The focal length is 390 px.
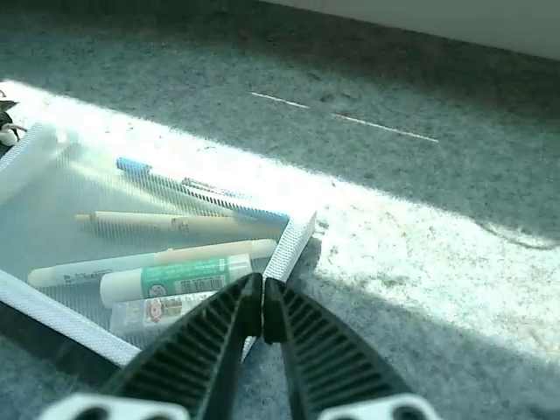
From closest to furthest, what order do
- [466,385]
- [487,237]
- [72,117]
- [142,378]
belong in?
[142,378]
[466,385]
[487,237]
[72,117]

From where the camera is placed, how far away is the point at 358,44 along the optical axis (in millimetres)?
382

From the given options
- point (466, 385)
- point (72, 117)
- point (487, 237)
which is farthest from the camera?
point (72, 117)

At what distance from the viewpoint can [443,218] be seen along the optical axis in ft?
0.86

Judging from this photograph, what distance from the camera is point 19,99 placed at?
33.5cm

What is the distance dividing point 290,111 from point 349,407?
278 millimetres

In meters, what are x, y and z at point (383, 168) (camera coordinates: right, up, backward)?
(0.068, 0.031, -0.290)

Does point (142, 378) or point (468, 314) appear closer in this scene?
point (142, 378)

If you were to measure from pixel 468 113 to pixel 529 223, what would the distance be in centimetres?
10.9

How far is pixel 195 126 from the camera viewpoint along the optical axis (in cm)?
31.6

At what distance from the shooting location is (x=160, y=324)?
0.695 ft

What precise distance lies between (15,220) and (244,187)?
0.499 ft

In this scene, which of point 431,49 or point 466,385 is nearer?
point 466,385

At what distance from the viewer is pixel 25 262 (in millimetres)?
243

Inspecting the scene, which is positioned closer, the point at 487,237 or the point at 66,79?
the point at 487,237

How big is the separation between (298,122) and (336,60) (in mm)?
90

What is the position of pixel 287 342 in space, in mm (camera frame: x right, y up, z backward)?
(-1, -34, -100)

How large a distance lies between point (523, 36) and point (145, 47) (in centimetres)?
35.1

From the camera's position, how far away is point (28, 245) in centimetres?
25.0

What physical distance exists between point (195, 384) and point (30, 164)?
0.908 ft

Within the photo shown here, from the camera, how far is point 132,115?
0.32 m

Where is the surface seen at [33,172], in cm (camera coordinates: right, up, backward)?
(-18.6, 2.7, -28.6)

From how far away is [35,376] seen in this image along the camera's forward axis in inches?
8.01
